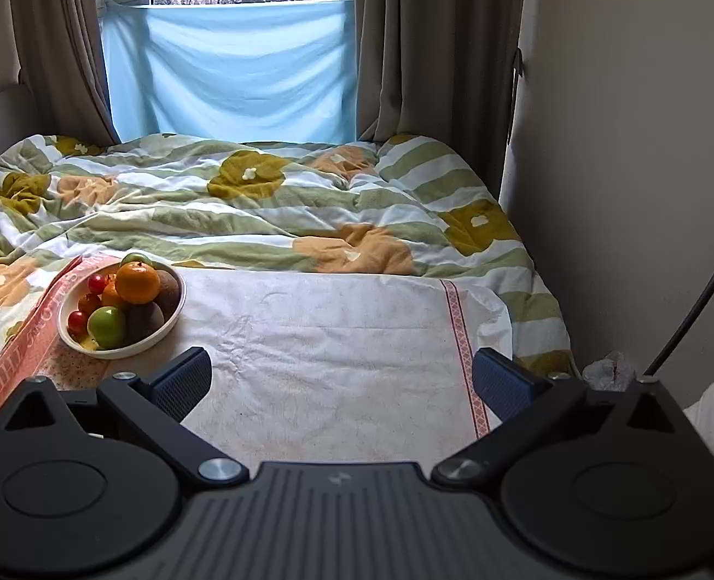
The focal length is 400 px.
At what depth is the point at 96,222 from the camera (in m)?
1.004

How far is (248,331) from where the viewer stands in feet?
1.719

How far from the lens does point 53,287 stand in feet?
1.729

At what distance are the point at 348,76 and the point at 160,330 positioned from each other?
144.1cm

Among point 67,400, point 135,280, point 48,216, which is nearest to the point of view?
point 67,400

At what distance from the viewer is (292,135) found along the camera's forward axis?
166.7 centimetres

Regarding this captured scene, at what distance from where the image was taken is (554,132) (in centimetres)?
113.0

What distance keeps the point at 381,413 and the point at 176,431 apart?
0.392 metres

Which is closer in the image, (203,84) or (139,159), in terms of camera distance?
(139,159)

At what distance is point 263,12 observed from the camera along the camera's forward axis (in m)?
1.336

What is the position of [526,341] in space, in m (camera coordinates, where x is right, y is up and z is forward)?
(0.332, -0.105, 0.752)

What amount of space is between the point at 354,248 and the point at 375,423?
61.4 cm

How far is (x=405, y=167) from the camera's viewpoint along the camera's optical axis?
4.252 ft

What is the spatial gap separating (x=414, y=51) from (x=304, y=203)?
26.63 inches

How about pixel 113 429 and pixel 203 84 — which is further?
pixel 203 84

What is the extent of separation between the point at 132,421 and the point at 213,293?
53.2 cm

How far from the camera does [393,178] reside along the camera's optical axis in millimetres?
1308

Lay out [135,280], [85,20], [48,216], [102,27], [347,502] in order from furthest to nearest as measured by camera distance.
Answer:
1. [102,27]
2. [85,20]
3. [48,216]
4. [135,280]
5. [347,502]

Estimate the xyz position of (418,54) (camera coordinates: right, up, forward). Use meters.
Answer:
(0.220, 0.794, 1.214)

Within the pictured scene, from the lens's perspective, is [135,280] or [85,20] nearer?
[135,280]

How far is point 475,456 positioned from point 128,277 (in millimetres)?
502

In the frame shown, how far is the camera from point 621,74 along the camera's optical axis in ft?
2.450

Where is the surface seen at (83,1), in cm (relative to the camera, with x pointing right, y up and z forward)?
(-112.5, 116.6, 107.5)
